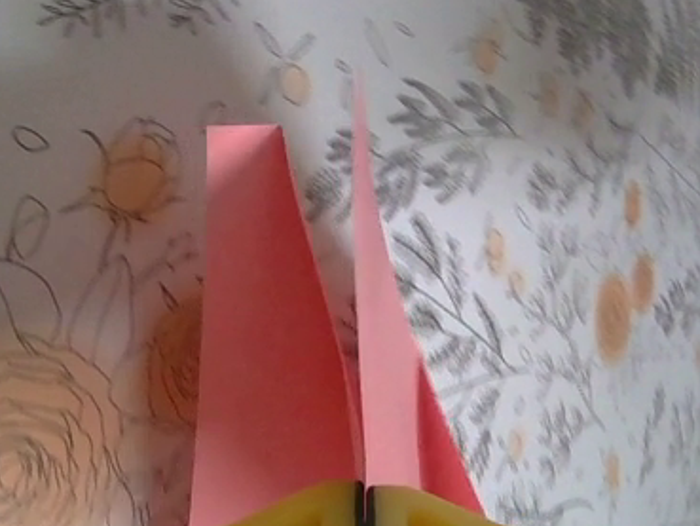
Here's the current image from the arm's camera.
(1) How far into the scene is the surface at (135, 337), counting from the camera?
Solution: 13.8 centimetres
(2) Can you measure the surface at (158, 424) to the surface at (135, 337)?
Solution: 1.8 centimetres
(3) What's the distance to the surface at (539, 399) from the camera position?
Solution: 26.6 centimetres
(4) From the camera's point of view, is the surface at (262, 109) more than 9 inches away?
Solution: no
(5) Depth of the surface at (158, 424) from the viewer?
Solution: 14.2 centimetres
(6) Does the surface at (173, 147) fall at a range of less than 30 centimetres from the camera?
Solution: yes
